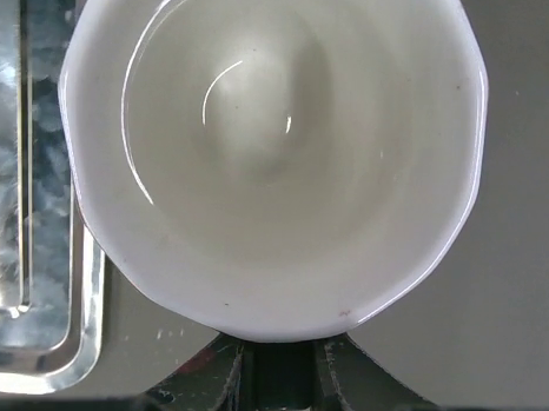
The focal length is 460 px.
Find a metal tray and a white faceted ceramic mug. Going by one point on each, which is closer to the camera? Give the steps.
Metal tray: pixel (13, 264), depth ≈ 24.6 cm
White faceted ceramic mug: pixel (275, 117), depth ≈ 17.0 cm
Comparison: 17.0 < 24.6
Answer: white faceted ceramic mug
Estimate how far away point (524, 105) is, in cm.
25.2
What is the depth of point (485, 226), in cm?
27.2
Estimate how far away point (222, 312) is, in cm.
9.8
